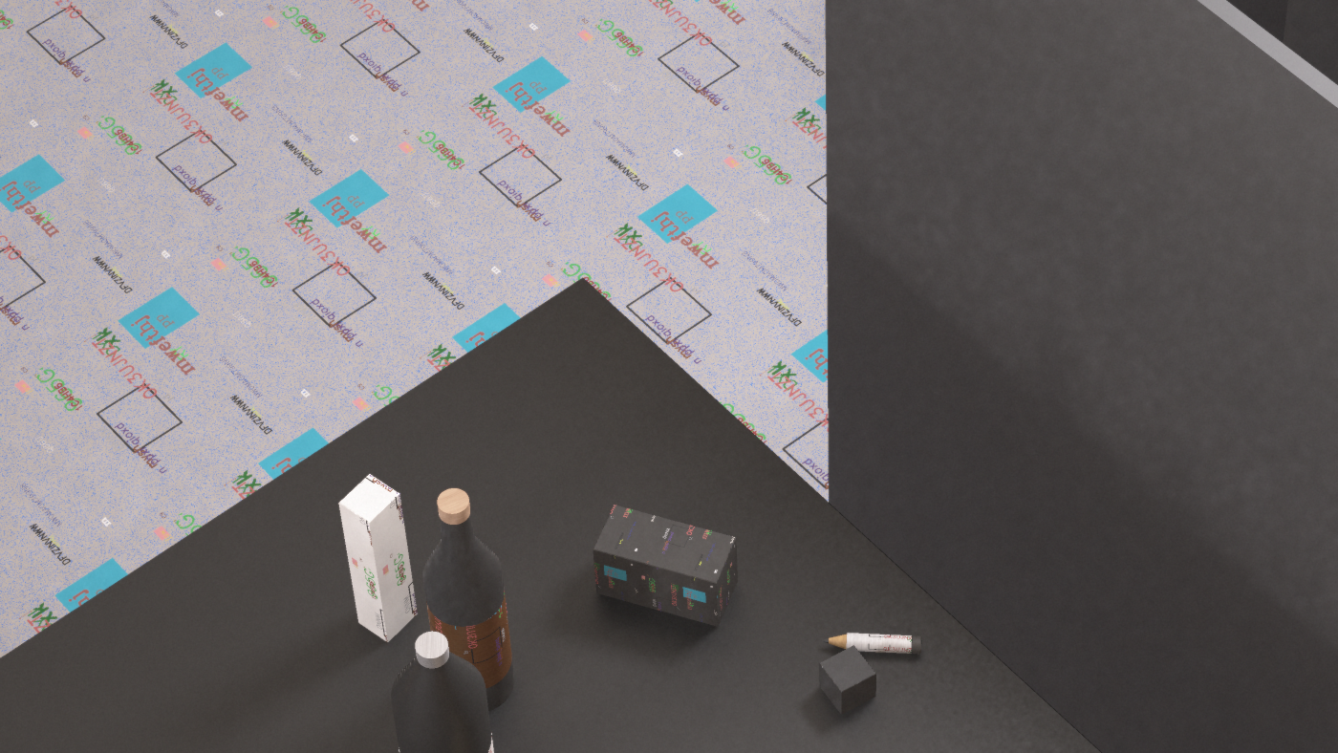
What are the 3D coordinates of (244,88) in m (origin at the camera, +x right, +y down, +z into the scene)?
(-0.595, -0.404, 5.601)

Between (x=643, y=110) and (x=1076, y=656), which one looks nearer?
(x=1076, y=656)

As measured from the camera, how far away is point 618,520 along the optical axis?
4.009m

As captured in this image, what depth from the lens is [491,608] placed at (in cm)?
384.0

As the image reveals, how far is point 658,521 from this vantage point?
13.144ft

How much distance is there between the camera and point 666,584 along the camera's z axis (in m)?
3.989

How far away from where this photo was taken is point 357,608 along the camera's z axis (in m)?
4.011

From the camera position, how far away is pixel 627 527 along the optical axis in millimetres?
4003

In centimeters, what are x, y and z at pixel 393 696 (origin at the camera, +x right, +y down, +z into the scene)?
(-25.5, 29.5, 369.2)

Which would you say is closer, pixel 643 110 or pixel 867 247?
pixel 867 247

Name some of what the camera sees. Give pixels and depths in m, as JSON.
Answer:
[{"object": "marker", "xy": [878, 642], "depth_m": 3.977}, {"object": "cube", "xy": [847, 679], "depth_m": 3.921}]

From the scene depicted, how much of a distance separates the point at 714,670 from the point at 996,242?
62.0 cm

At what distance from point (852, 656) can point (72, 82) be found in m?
2.083

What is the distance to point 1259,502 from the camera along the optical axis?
4.145 m

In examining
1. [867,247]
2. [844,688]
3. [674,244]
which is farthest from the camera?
[674,244]

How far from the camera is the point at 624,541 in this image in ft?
13.098

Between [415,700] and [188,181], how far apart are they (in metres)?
1.966

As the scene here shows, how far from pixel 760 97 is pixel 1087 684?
1.190 metres
